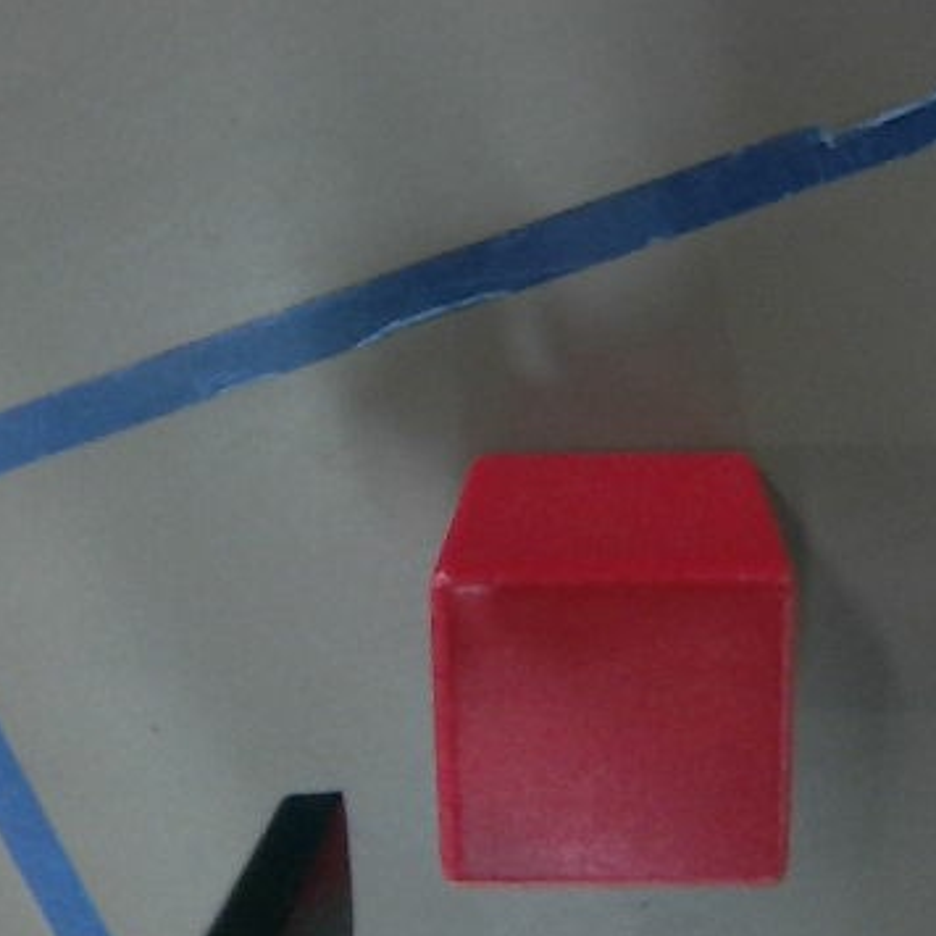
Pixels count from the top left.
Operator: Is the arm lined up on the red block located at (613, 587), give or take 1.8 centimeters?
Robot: No.
